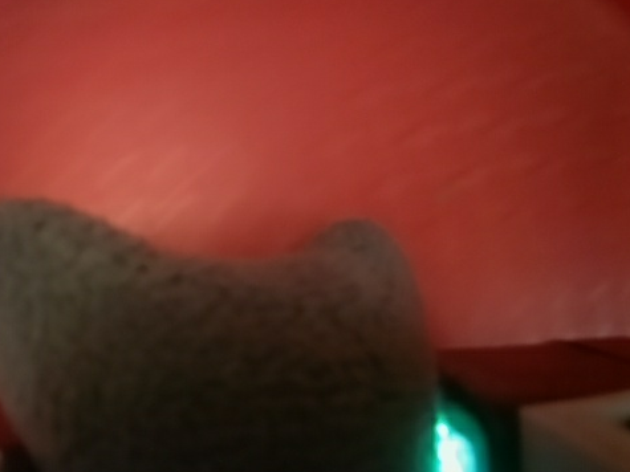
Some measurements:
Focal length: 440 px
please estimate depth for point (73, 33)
approximately 8.5 centimeters
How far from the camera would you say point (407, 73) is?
approximately 9.7 centimeters
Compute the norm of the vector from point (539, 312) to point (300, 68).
approximately 7.3 centimeters
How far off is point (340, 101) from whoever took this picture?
approximately 9.4 centimeters
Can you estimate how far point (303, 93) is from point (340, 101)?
approximately 0.8 centimeters
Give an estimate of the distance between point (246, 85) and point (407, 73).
approximately 3.5 centimeters
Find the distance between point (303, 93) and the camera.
approximately 9.3 centimeters
